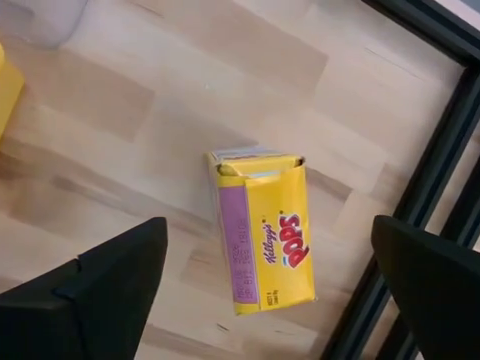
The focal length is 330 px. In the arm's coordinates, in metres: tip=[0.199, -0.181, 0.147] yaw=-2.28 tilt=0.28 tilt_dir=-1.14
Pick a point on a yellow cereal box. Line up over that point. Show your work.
Yellow cereal box: at (256, 174)
Going straight down, the gripper lands at: (262, 215)
Gap right in the picture ≈ -0.003 m
Gap up in the picture ≈ 0.017 m
Picture right, in the arm's axes = (cos(yaw), sin(yaw)) = (cos(-2.28), sin(-2.28)) = (-0.651, -0.759)
Picture up, in the arm's axes = (-sin(yaw), cos(yaw)) = (0.759, -0.651)
Move = gap right × picture right + gap up × picture up = -0.003 × (-0.651, -0.759) + 0.017 × (0.759, -0.651) = (0.015, -0.009) m
Goal = tip + move = (0.199, -0.181) + (0.015, -0.009) = (0.214, -0.190) m
Distance to move = √(0.015² + (-0.009)²) = 0.017 m
Lined up before the move (within 0.02 m)? 0.017 < 0.02, so yes
